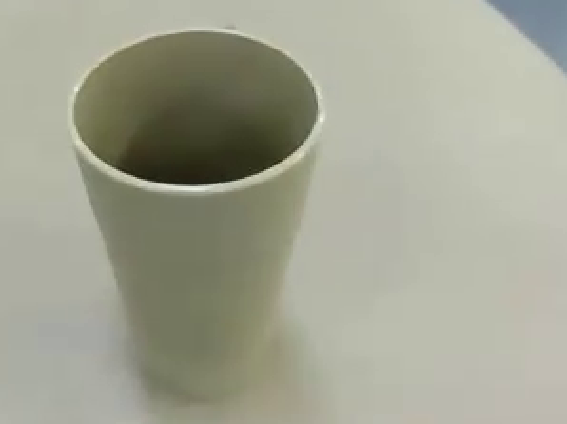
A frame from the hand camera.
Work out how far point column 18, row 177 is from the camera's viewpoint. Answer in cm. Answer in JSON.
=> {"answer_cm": 40.9}
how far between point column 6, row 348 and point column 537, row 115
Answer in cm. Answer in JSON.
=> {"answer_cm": 39.2}
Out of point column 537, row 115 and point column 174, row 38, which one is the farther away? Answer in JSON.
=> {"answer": "point column 537, row 115"}
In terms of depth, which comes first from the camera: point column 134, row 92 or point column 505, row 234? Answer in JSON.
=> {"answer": "point column 134, row 92"}
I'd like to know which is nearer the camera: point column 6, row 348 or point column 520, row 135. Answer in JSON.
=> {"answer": "point column 6, row 348"}
